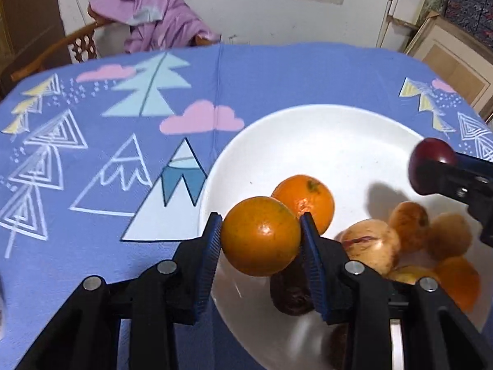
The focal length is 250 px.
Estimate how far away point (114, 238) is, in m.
0.164
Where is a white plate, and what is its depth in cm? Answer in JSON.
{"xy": [358, 151], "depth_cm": 23.9}
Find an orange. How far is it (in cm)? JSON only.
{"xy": [259, 236], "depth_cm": 10.0}
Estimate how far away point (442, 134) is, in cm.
30.1
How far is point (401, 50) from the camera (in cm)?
127.1
